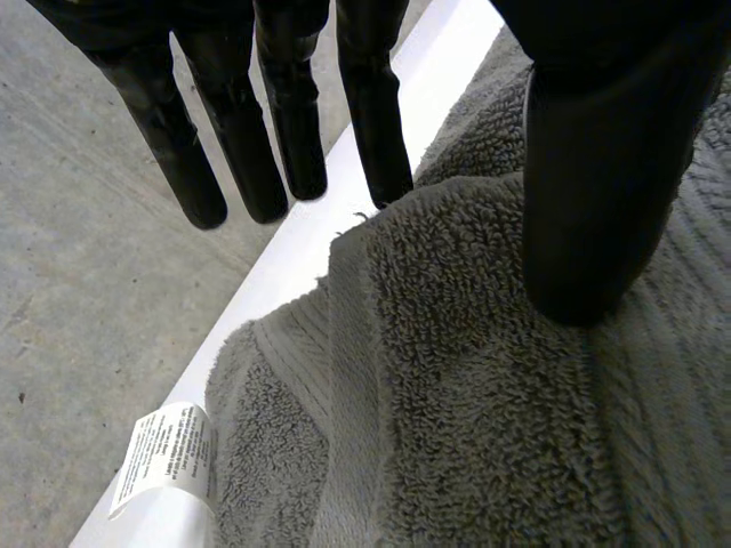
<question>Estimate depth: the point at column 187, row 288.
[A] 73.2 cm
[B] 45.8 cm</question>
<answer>[B]</answer>
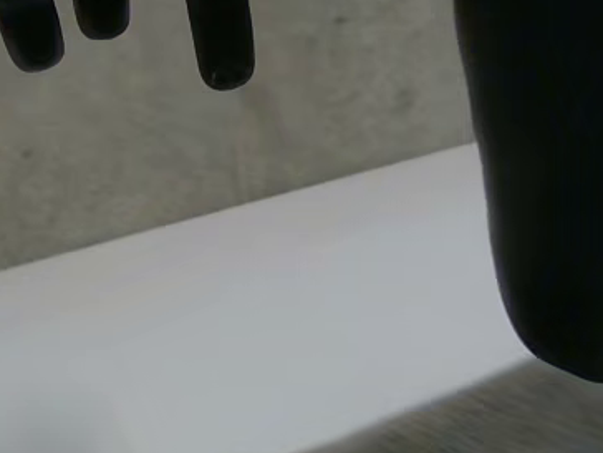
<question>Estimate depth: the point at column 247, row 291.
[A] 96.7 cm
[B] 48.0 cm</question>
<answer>[B]</answer>
